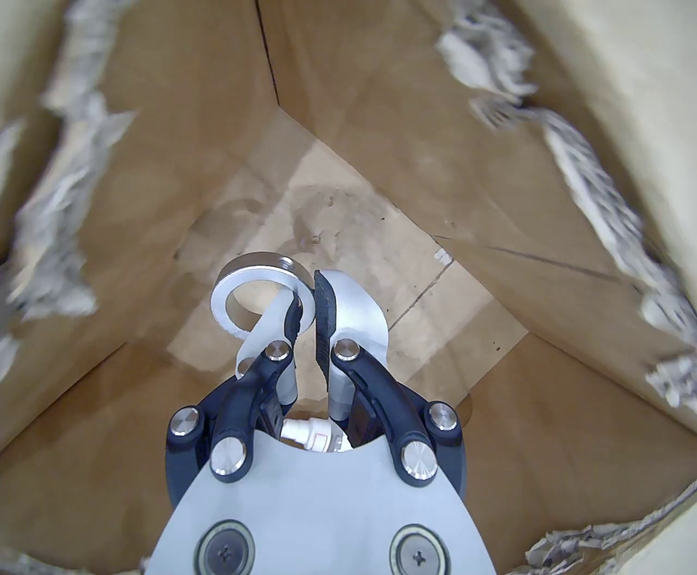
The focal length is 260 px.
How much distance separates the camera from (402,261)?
0.709 feet

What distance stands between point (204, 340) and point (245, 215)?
11.1 centimetres

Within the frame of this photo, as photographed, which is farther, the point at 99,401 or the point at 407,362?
the point at 407,362

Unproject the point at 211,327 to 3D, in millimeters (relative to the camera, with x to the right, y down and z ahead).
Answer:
(-104, 42, 216)

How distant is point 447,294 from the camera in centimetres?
22.9

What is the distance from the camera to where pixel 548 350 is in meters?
0.221

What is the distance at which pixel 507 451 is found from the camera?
19.9 centimetres

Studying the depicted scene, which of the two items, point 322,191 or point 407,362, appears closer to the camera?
point 322,191

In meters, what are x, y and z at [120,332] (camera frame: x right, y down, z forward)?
(-0.154, 0.040, 0.183)

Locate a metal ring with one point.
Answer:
(252, 268)

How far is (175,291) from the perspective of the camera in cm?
20.4

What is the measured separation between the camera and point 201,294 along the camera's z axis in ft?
0.679

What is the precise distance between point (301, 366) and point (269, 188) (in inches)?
6.05

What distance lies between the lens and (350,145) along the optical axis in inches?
6.19

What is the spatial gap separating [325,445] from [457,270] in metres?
0.190

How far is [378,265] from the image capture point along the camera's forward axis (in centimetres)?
21.5

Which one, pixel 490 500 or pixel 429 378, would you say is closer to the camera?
pixel 490 500

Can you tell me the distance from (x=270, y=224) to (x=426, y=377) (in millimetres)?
204
